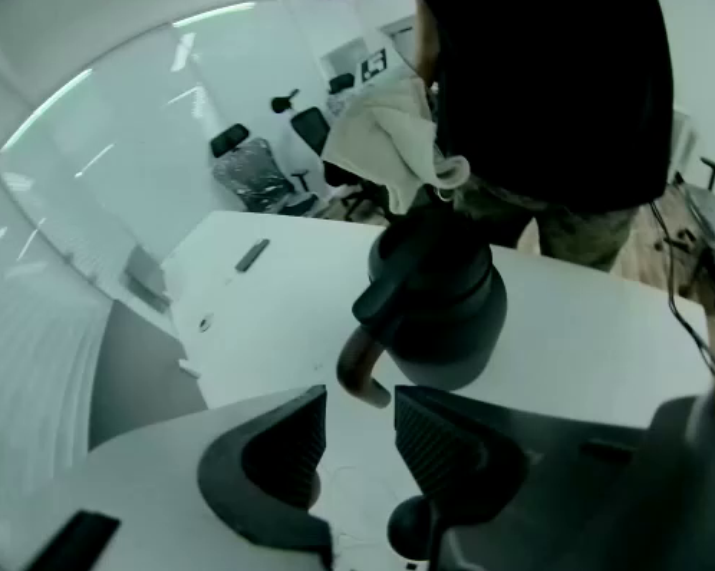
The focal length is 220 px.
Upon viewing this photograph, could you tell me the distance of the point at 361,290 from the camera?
0.438 meters

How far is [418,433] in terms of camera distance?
0.076 meters

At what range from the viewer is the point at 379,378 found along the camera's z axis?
0.311m

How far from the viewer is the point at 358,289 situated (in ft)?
1.450

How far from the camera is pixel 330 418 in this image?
0.297 meters
